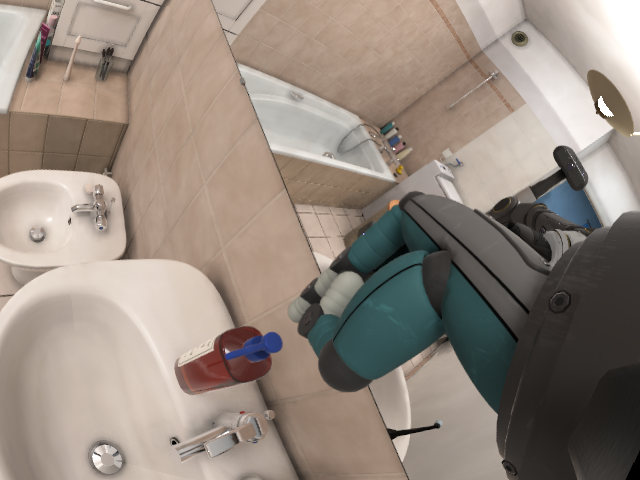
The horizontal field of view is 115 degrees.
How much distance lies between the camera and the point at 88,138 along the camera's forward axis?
0.98 m

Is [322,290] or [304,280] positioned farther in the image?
[304,280]

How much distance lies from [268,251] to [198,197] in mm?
253

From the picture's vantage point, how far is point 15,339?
11.37 inches

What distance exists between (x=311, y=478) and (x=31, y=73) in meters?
1.49

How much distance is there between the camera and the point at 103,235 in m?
0.87

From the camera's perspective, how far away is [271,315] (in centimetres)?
49.8

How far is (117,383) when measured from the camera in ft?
1.45

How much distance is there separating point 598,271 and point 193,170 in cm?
72.1

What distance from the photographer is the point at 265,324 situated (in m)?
0.51

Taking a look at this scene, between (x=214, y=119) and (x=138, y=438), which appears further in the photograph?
(x=214, y=119)

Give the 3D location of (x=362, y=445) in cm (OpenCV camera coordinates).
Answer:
(6.1, 29.3, 38.8)

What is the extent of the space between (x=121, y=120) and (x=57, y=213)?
43.1 centimetres

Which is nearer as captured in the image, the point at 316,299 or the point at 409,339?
the point at 409,339

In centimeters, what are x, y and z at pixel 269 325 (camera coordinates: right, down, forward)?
(-8.2, 13.9, 50.2)

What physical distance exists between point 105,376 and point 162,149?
60.4cm

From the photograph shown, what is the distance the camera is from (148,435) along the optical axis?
1.387ft

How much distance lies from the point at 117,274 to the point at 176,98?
0.53 m

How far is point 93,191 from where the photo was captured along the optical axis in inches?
33.69

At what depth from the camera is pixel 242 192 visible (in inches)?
21.26

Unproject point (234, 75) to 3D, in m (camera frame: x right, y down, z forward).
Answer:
(-0.170, -0.327, 0.562)

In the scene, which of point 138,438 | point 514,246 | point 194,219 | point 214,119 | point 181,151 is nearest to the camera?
point 514,246

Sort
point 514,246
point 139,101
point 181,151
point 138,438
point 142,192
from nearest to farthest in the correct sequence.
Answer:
point 514,246 → point 138,438 → point 181,151 → point 142,192 → point 139,101
